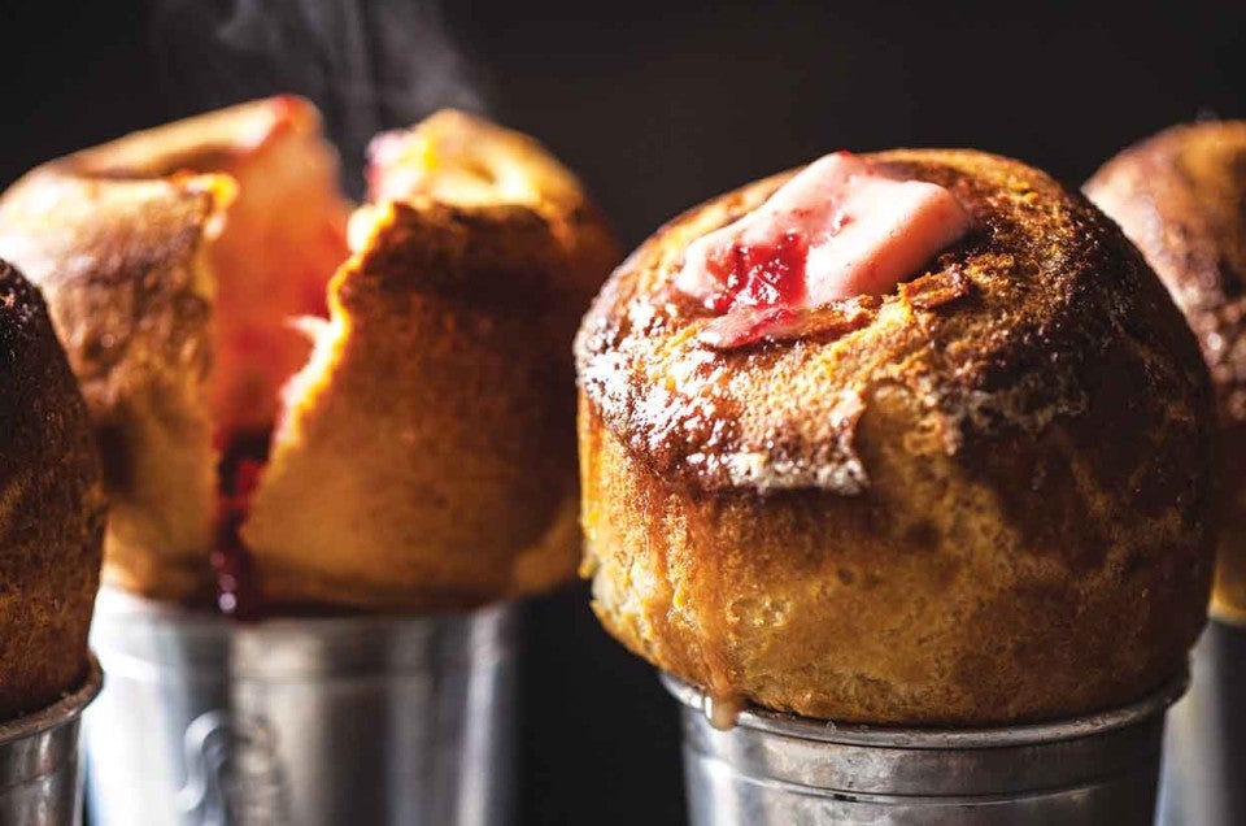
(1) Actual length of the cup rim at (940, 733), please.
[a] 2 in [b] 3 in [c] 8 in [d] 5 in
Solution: b
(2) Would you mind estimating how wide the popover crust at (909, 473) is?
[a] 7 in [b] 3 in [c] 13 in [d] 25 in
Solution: b
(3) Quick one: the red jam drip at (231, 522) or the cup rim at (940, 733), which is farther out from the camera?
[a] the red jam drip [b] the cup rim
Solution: a
